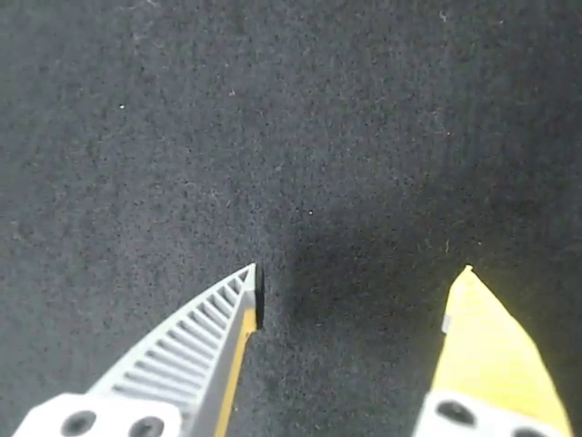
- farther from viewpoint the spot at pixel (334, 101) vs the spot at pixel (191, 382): the spot at pixel (334, 101)
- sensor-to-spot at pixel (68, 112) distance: 148 millimetres
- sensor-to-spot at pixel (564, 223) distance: 133 millimetres
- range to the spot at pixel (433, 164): 136 millimetres
